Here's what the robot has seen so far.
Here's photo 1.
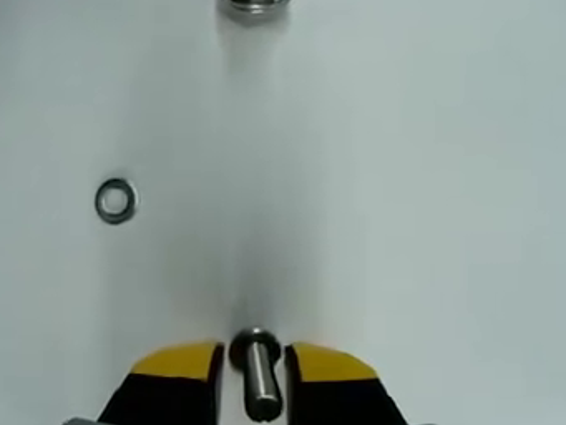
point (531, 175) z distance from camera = 16.2 centimetres
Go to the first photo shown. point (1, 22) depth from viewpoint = 13.4 centimetres
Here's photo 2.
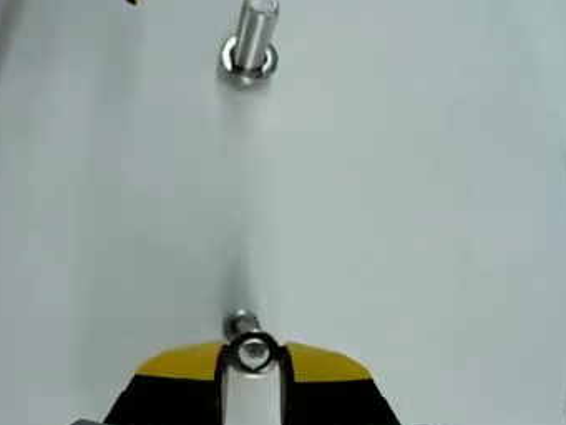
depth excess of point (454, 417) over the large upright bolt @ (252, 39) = 4.1 centimetres
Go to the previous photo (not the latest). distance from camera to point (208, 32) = 14.7 centimetres
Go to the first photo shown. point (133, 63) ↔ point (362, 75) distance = 10.7 centimetres
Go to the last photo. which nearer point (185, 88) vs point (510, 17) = Point (185, 88)
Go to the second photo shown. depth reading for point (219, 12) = 22.2 centimetres
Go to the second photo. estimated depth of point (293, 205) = 21.0 centimetres
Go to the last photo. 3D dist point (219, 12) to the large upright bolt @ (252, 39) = 7.5 centimetres
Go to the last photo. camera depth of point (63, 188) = 17.9 centimetres
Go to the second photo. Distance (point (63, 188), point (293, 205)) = 13.9 centimetres
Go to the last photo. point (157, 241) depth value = 18.9 centimetres
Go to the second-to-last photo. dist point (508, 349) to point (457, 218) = 8.0 centimetres
